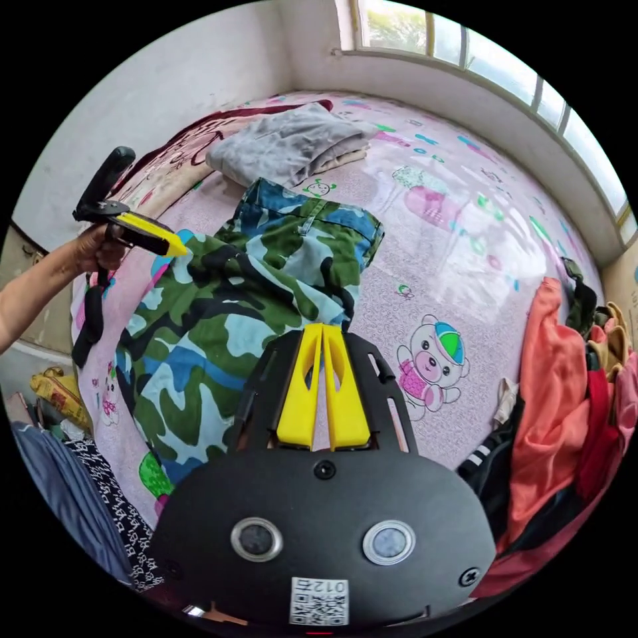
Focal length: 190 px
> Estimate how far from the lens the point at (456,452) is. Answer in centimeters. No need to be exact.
Roughly 23 cm.
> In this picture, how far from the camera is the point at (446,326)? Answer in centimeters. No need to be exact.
Somewhere near 29 cm.
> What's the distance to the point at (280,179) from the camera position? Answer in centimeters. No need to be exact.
I'd estimate 36 cm.
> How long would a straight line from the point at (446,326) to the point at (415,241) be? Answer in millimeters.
That's roughly 185 mm.
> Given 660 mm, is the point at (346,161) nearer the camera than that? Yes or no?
Yes
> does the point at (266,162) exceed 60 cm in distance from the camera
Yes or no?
No
